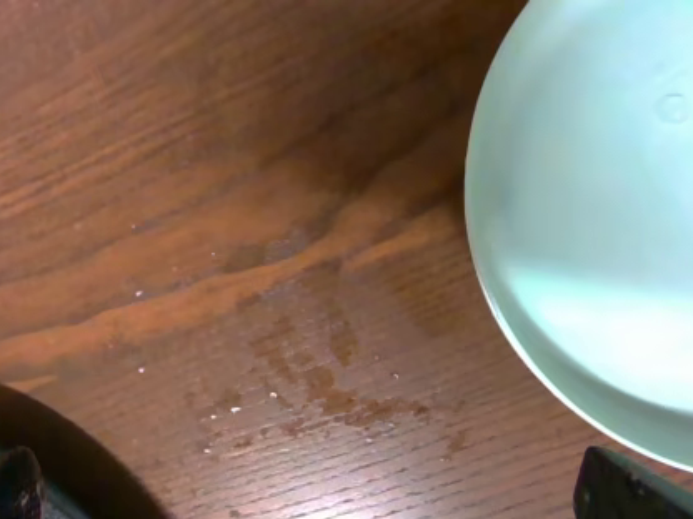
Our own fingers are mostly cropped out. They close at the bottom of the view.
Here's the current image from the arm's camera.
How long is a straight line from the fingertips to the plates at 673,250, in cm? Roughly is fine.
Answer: Roughly 17 cm.
